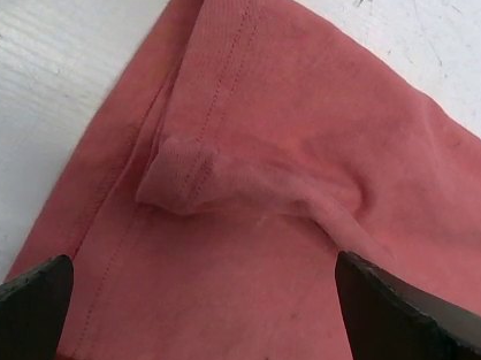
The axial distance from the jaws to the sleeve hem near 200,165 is 4.5 centimeters.
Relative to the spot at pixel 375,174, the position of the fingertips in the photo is lower.
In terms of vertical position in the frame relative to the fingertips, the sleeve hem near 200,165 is further up.
